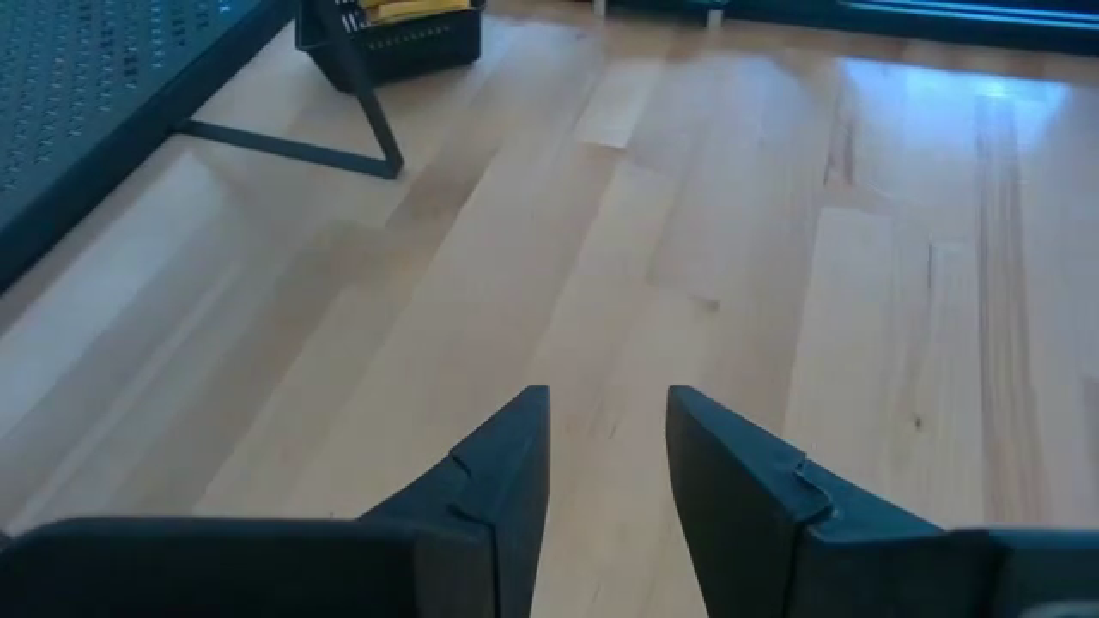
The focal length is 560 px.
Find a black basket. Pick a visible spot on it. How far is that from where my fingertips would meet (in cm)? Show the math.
Where the fingertips would meet: at (606, 411), depth ≈ 11.0 cm
Black basket: at (409, 48), depth ≈ 46.1 cm
Forward = object depth - fingertip depth = 46.1 - 11.0 = 35.1 cm
Right of the fingertips ≈ -13.1 cm
Down from the fingertips ≈ -24.0 cm
Total distance = √(forward² + right² + down²) = √(35.1² + (-13.1)² + (-24.0)²) = 44.5 cm
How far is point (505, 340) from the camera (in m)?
0.334
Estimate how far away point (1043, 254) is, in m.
0.334
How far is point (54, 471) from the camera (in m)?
0.314
